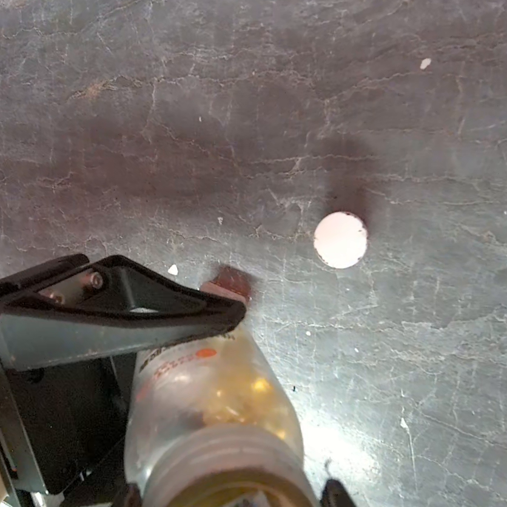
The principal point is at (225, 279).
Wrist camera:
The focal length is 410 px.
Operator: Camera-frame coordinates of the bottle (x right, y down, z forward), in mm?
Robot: [-2, 28, 108]
